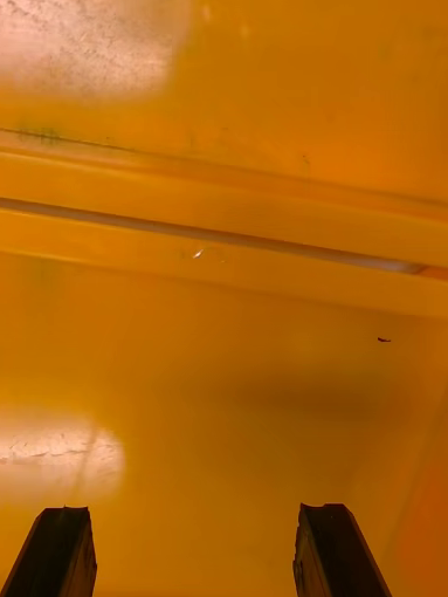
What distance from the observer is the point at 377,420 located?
0.26 metres

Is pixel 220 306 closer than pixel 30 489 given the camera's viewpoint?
Yes

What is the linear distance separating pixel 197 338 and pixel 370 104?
13.4 cm

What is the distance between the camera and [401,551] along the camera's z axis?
28.4 cm

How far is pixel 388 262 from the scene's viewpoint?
162 mm

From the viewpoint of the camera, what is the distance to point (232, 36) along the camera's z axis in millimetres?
191

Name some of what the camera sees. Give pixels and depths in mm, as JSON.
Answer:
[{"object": "yellow bin", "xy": [209, 351], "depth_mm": 236}]

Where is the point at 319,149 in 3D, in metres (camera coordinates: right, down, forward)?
(0.043, -0.067, 0.208)

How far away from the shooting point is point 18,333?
22.4 centimetres

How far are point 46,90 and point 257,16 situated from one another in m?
0.09

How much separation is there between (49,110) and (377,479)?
0.854ft

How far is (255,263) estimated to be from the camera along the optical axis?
158 mm

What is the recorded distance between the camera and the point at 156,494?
262 millimetres

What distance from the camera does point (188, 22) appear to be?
18.8cm

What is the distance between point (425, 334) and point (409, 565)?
0.481ft

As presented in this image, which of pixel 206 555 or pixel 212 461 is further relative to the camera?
pixel 206 555

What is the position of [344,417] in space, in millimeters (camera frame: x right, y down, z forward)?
(66, 66, 256)

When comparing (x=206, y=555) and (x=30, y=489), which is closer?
(x=30, y=489)
